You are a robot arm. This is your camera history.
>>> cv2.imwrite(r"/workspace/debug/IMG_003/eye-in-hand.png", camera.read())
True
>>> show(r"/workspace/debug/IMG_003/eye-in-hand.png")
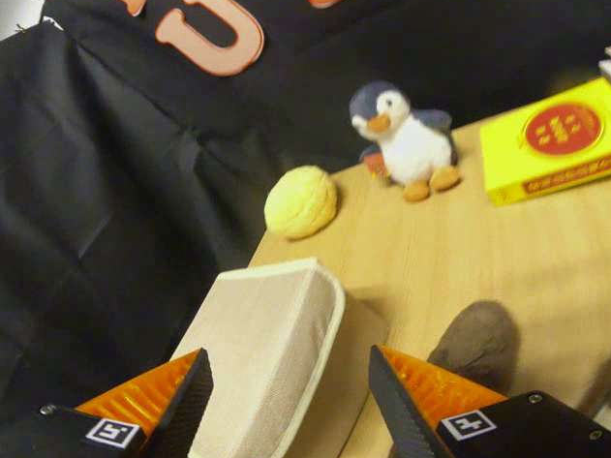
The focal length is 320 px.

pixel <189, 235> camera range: 107.1 centimetres
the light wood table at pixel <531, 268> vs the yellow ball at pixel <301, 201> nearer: The light wood table
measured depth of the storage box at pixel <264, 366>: 25.5 centimetres
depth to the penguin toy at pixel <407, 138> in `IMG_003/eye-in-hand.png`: 49.4 centimetres
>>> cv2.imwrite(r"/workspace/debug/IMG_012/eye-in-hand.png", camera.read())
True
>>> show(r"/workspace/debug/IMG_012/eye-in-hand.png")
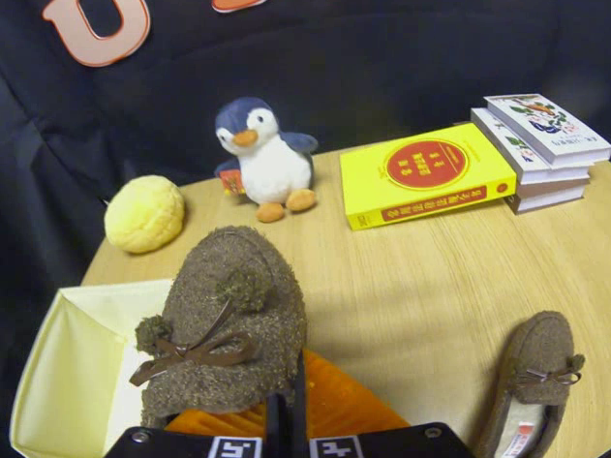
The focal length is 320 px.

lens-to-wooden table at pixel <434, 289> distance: 37.8 centimetres
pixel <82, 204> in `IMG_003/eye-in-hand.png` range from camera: 80.9 centimetres
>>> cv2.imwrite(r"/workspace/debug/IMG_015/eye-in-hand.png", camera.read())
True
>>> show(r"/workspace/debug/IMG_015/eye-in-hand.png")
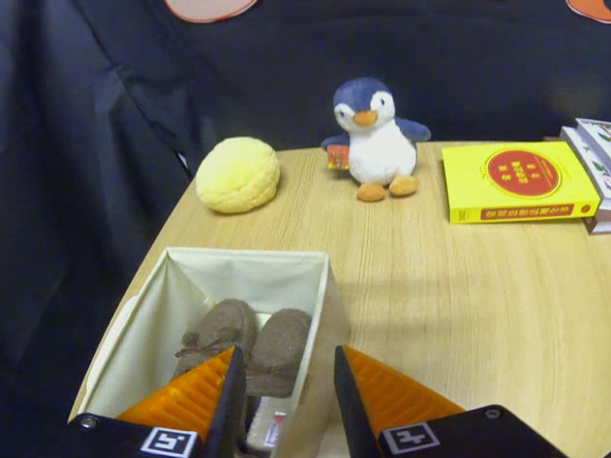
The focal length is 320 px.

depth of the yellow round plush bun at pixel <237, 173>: 53.3 centimetres
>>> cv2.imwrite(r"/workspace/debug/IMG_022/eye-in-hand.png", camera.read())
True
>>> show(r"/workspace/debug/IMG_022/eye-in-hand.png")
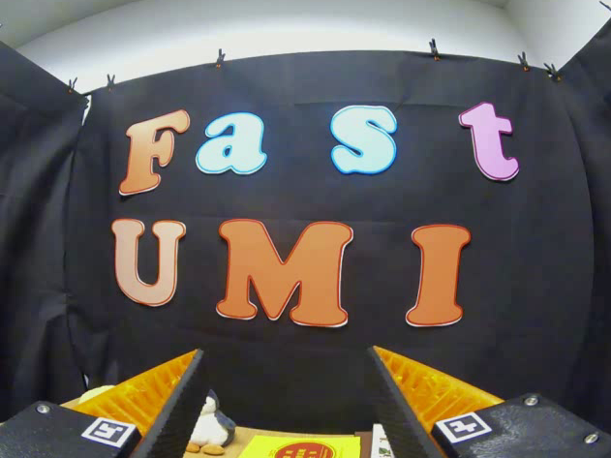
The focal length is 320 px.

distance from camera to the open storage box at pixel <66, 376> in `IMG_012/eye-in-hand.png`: 25.5 centimetres
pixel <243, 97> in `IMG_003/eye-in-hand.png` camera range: 87.1 centimetres
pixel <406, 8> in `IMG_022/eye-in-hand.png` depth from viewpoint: 126.9 centimetres
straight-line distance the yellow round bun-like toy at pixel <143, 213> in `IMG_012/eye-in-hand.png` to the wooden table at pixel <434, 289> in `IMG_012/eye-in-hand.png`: 47.9 centimetres
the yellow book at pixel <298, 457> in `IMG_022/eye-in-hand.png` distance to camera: 51.7 centimetres
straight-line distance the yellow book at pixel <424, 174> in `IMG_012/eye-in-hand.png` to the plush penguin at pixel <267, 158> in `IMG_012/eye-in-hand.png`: 25.2 centimetres
